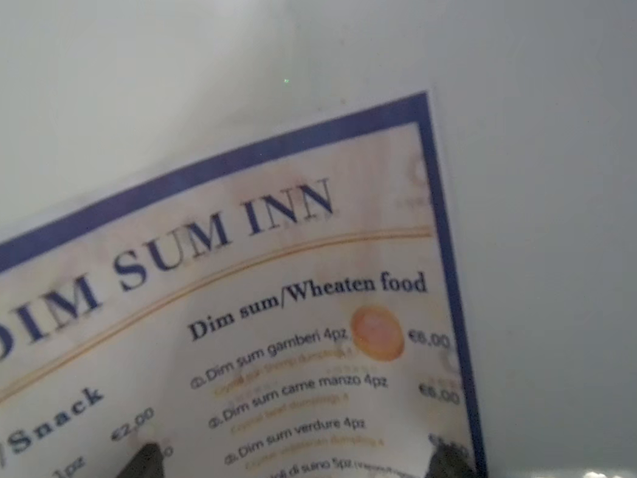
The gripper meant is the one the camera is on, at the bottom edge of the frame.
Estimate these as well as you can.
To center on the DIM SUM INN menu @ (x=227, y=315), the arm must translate left.
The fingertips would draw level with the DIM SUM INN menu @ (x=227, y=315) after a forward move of 1.1 centimeters.
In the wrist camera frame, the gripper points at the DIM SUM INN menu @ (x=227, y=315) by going up.
